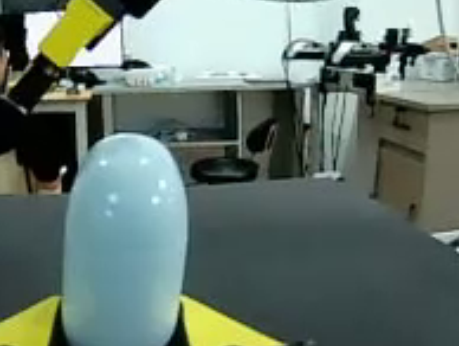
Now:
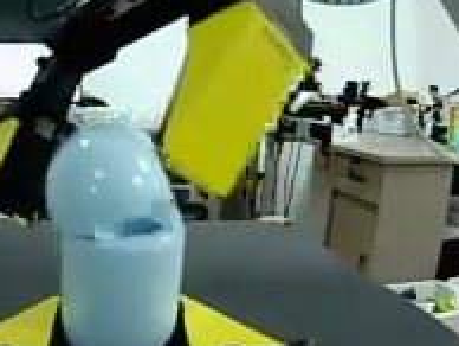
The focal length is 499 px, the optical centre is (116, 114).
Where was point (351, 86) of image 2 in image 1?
[392, 33]
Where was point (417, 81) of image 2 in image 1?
[457, 24]
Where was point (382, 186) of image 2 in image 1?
[427, 133]
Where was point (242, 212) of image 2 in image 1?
[291, 165]
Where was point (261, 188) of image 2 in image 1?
[308, 139]
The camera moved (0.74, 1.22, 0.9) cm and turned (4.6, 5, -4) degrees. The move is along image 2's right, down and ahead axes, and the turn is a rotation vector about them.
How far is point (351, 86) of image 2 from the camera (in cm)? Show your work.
Same point in image 1: (392, 33)
Lens distortion: too large to triangulate
Depth by eye ≈ 192.9 cm
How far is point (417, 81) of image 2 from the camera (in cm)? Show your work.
Same point in image 1: (457, 24)
Lens distortion: too large to triangulate
Depth by eye ≈ 286.7 cm
